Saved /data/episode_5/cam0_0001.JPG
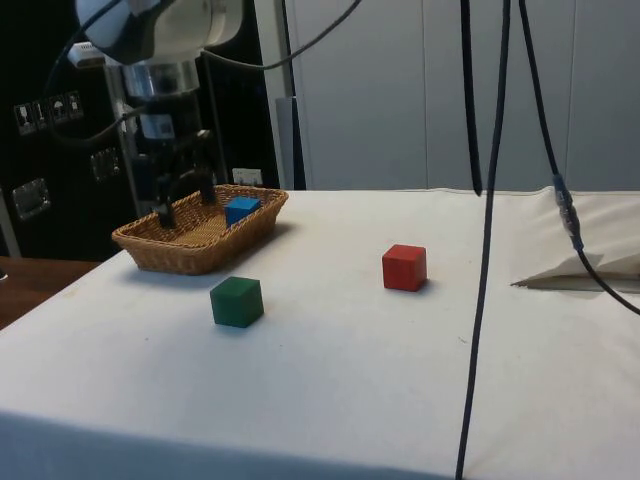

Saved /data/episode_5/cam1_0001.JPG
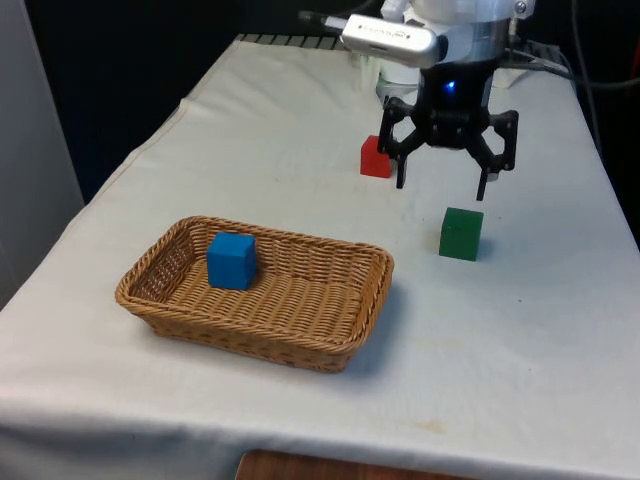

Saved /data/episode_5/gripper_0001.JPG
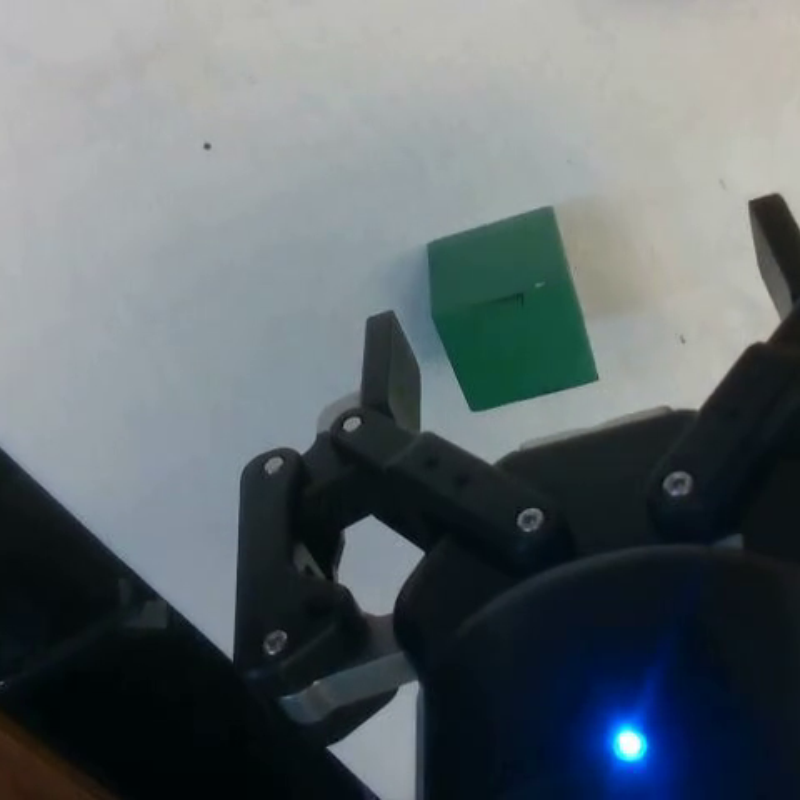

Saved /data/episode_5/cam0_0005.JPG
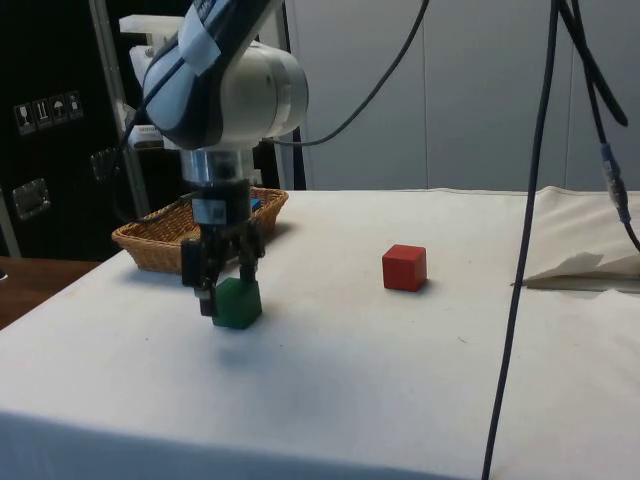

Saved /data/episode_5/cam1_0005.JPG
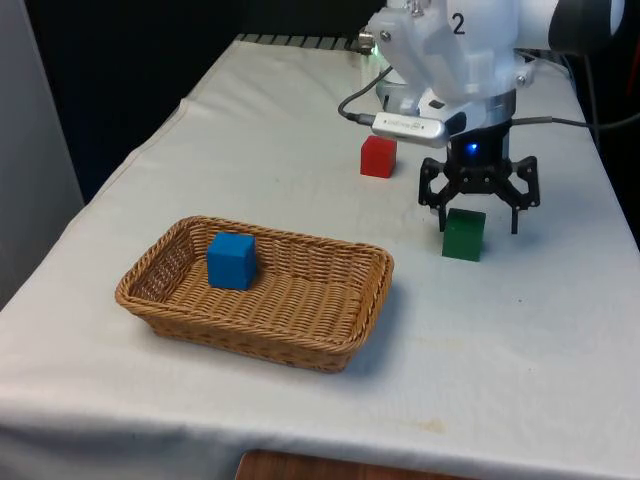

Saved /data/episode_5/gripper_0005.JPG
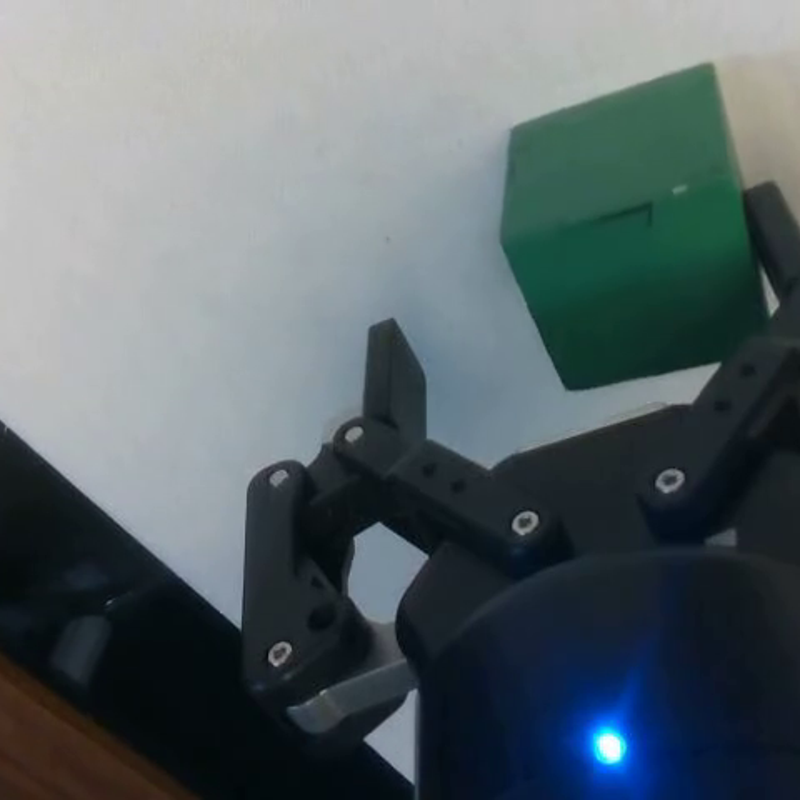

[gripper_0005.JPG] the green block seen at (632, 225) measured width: 50 mm
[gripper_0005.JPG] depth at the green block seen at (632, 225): 215 mm
